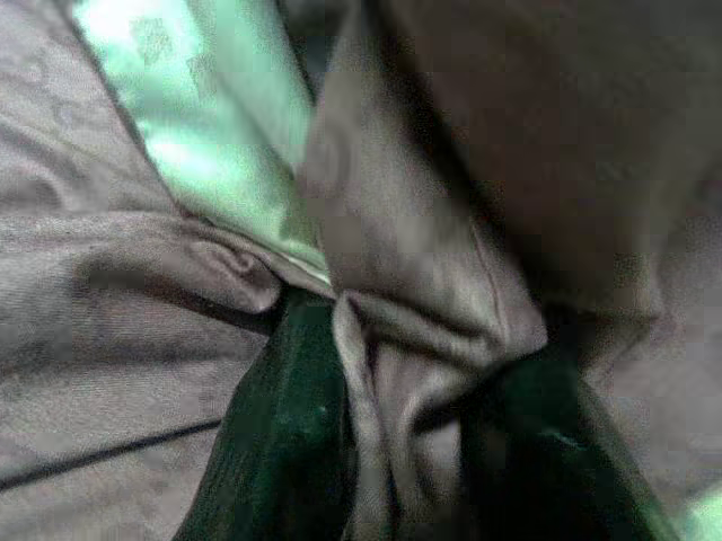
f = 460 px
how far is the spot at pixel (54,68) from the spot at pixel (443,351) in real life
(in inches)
3.4 in

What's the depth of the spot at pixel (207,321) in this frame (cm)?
8.2 cm

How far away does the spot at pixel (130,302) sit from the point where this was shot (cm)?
7.8 cm

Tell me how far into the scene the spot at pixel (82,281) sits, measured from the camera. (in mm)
76 mm

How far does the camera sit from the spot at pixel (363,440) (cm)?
6.3 cm

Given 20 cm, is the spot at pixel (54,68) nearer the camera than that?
yes

